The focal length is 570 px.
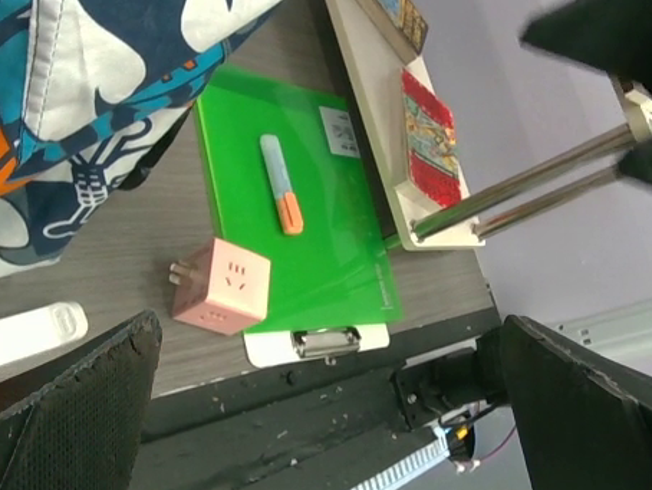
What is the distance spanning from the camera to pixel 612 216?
0.852 metres

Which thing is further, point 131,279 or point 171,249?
point 171,249

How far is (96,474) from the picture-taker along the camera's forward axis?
108mm

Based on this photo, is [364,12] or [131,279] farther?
[364,12]

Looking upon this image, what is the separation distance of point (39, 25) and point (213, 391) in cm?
37.0

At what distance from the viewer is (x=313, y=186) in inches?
26.80

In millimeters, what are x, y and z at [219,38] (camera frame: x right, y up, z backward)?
(-42, 81, -223)

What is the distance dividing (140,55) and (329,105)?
0.574m

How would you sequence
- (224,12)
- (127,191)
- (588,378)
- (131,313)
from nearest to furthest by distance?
(588,378) → (224,12) → (131,313) → (127,191)

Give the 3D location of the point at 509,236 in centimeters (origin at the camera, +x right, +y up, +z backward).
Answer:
(31.3, 1.5, -95.0)

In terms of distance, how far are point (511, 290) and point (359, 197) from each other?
14.67 inches

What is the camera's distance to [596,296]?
2.844 ft

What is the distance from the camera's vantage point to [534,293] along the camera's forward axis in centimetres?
92.7

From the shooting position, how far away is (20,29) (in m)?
0.182

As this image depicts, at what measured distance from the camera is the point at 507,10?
0.943 m

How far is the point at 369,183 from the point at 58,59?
23.36 inches

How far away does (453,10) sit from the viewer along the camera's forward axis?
1003 mm

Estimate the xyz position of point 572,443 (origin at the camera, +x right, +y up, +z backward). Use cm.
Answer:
(4.6, -3.7, -10.2)

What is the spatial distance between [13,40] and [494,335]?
573mm

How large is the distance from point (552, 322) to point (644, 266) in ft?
0.547

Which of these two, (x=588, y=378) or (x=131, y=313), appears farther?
(x=131, y=313)

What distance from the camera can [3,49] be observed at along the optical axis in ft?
0.608

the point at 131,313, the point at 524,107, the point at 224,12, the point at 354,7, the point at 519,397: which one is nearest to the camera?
the point at 519,397
